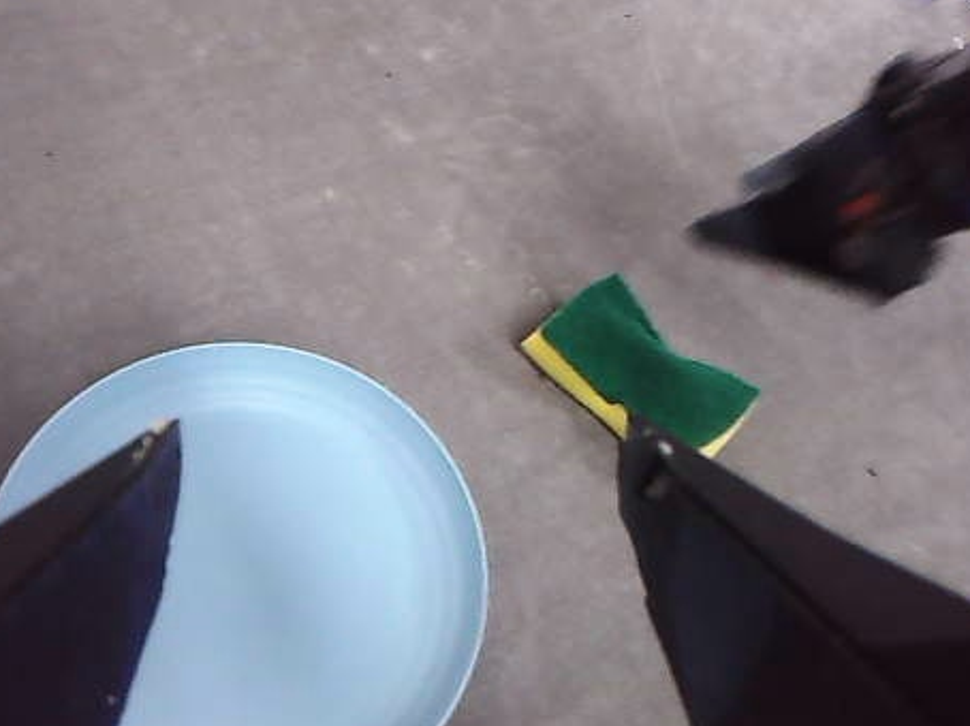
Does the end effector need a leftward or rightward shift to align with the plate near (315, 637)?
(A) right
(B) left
B
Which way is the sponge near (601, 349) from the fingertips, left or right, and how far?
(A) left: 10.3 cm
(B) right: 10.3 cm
B
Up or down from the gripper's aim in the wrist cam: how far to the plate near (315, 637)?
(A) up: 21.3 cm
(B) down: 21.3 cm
B
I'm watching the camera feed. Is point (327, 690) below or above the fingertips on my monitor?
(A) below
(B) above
A
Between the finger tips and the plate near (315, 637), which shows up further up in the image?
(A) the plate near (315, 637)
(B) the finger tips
B
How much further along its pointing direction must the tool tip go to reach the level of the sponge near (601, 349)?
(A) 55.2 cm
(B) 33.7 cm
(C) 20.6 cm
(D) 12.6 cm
B
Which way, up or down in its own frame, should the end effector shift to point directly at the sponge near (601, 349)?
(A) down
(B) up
A
